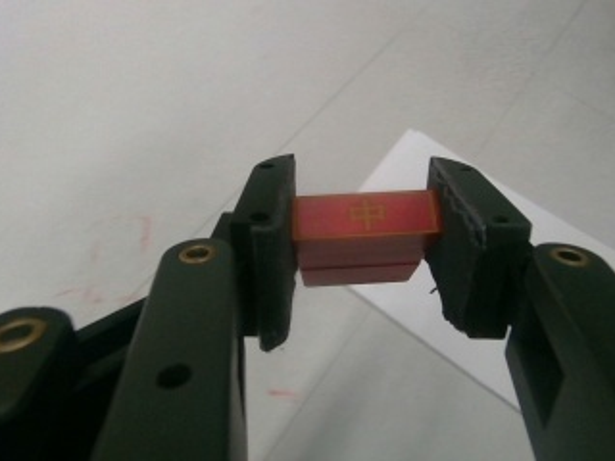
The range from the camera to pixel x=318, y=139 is 243 millimeters.
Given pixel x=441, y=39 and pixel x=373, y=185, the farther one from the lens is pixel x=441, y=39.
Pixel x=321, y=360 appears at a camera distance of 188 millimeters.
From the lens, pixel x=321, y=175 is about 232 millimeters away.
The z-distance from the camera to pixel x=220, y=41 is 275 millimeters.
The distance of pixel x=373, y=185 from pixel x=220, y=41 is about 143 millimeters.
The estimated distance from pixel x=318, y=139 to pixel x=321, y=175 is 25 millimeters.
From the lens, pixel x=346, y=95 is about 259 millimeters away.
